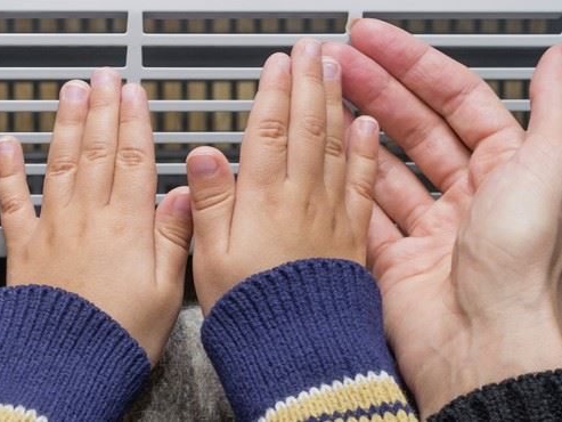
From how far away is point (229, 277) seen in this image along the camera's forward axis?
0.59m

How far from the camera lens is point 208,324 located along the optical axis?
0.60 meters

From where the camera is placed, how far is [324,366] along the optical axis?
58cm

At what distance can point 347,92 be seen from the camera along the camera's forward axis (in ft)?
2.05

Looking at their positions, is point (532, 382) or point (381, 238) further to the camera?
point (381, 238)

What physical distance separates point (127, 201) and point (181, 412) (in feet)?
0.50

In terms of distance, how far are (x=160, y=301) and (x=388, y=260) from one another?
0.52ft

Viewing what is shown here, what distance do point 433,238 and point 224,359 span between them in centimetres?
16

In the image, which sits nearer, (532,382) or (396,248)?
(532,382)

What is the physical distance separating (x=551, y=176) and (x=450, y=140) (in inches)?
3.3

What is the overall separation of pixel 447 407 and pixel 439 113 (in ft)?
0.63

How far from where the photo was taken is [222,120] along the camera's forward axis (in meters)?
0.70

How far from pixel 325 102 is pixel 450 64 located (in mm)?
81

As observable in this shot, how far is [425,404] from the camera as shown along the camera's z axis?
608 mm

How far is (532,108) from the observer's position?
0.61m

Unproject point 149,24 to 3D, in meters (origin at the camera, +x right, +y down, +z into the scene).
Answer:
(-0.08, -0.12, 0.61)

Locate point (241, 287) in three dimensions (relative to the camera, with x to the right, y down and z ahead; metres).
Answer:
(-0.02, 0.05, 0.59)

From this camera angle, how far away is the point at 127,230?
60cm

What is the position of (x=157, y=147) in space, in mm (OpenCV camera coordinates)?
(-85, -44, 672)

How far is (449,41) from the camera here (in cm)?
59
